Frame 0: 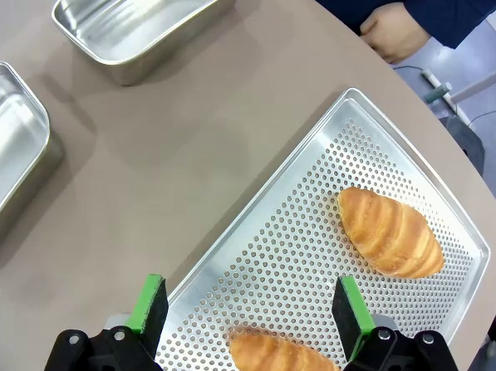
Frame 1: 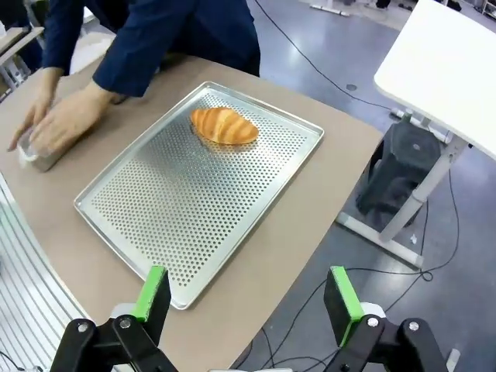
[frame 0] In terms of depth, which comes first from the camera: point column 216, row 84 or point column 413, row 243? point column 413, row 243
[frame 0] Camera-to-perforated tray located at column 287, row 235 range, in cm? 27.1
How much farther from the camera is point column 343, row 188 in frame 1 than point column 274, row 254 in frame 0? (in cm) 19.8
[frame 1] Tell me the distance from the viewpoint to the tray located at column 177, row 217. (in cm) 45.0
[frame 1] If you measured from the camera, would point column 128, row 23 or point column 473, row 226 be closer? point column 128, row 23
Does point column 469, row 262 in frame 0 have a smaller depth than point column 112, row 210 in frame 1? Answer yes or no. yes
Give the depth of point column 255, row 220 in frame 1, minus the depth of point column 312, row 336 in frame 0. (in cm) 17.0
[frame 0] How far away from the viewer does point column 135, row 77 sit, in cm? 25.5
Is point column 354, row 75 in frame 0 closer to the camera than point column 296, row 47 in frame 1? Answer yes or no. yes
